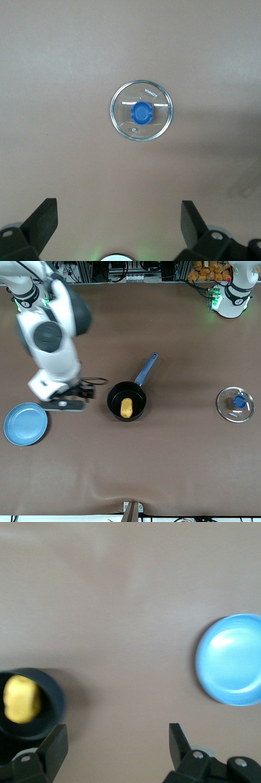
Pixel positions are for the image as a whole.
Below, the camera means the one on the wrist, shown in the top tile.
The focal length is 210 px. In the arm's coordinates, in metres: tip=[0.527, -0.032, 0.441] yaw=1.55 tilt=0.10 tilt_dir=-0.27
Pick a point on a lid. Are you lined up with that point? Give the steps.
Lid: pixel (142, 110)
Going straight down, the gripper lands at: (133, 125)
Error right in the picture ≈ 0.026 m
Error up in the picture ≈ 0.049 m
Picture right, in the arm's axes = (cos(yaw), sin(yaw)) = (cos(1.55), sin(1.55)) = (0.021, 1.000)
Picture up, in the arm's axes = (-sin(yaw), cos(yaw)) = (-1.000, 0.021)
Move = error right × picture right + error up × picture up = 0.026 × (0.021, 1.000) + 0.049 × (-1.000, 0.021) = (-0.048, 0.027) m
Goal = tip + move = (0.527, -0.032) + (-0.048, 0.027) = (0.479, -0.005) m
Distance to move = √((-0.048)² + 0.027²) = 0.055 m
Lined up (within 0.02 m)? 0.055 ≥ 0.02, so no
